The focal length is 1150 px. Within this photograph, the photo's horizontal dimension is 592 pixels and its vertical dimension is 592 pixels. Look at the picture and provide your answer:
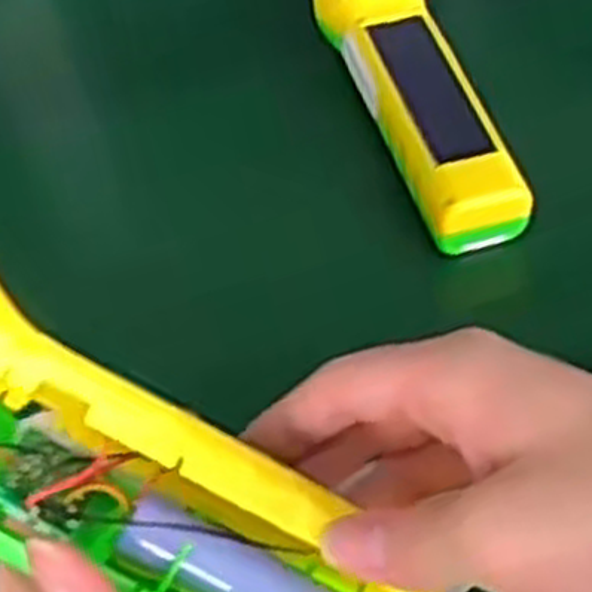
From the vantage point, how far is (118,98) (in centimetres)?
77.9

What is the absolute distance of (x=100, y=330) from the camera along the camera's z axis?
865 mm

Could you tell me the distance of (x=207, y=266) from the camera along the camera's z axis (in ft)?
2.71

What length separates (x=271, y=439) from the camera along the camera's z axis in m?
0.33

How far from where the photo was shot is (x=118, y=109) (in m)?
0.78

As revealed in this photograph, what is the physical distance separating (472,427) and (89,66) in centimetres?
55.6

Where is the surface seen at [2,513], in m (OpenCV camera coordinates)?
(-0.075, 0.056, 0.306)

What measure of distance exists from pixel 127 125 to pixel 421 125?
354 mm

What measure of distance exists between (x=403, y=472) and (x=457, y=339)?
0.219 feet

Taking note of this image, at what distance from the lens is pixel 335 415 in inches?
12.41

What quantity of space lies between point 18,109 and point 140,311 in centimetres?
16.8

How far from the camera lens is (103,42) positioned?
757 mm

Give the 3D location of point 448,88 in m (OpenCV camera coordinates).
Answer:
(0.067, -0.091, 0.496)

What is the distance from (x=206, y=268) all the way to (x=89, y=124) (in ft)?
0.42

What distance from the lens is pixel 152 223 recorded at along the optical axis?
0.82 meters

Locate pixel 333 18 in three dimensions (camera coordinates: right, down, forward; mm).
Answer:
(18, -132, 540)

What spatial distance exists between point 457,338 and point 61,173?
1.870ft

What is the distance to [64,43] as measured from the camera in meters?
0.76
